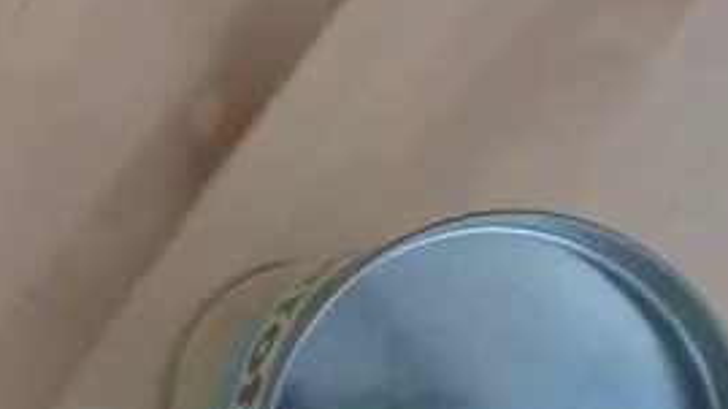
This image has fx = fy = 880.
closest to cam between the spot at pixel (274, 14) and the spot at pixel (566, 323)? the spot at pixel (566, 323)
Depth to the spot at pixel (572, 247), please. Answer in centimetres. 12.3 centimeters
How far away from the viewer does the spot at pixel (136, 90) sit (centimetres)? 24.2 centimeters
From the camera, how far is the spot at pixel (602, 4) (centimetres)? 23.7 centimeters
